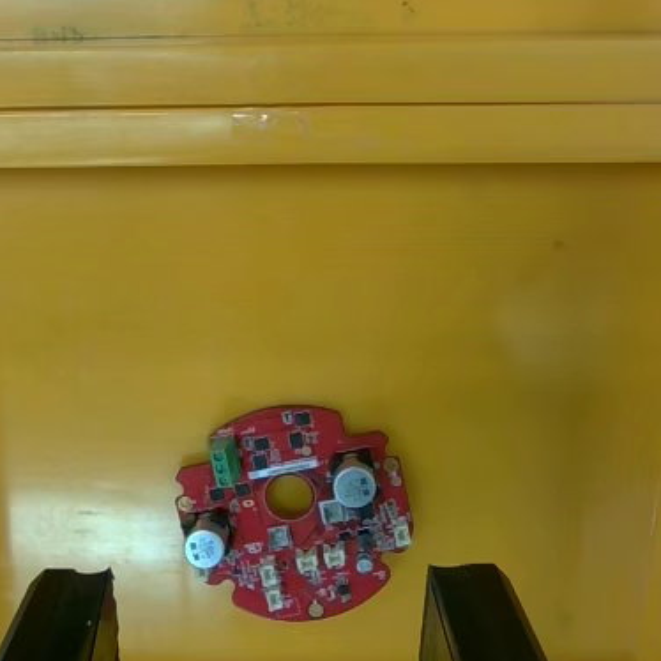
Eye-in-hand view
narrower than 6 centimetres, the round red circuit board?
no

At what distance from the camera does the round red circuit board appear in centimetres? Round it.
28

